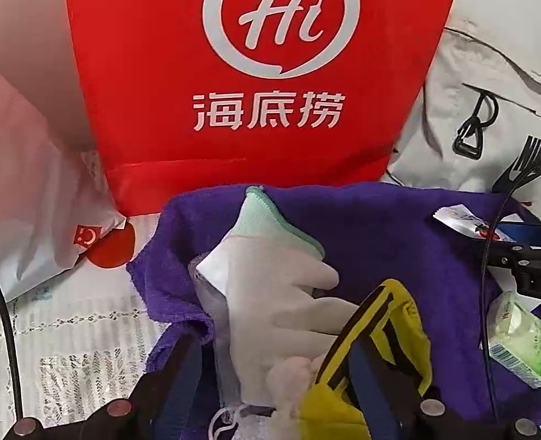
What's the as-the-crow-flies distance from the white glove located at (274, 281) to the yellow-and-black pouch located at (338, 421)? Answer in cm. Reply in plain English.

The estimated distance from the yellow-and-black pouch located at (338, 421) to the white glove located at (274, 281) is 7.5cm.

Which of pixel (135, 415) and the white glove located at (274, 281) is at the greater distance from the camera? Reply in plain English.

Out of pixel (135, 415) and the white glove located at (274, 281), the one further from the camera is the white glove located at (274, 281).

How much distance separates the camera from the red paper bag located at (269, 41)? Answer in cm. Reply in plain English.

The red paper bag located at (269, 41) lies at roughly 16.6cm from the camera.

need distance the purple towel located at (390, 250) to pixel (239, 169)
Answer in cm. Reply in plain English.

The direct distance between the purple towel located at (390, 250) and pixel (239, 169) works out to 13.3cm.

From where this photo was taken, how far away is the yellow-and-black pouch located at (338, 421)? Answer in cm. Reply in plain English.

Along the camera's viewing axis, the yellow-and-black pouch located at (338, 421) is 12.1cm out.

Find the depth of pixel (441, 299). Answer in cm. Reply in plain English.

The photo places pixel (441, 299) at a depth of 23.5cm.

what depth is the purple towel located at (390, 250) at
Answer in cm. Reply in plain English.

The estimated depth of the purple towel located at (390, 250) from the camera is 25.7cm.

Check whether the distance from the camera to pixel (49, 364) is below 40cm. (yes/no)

yes

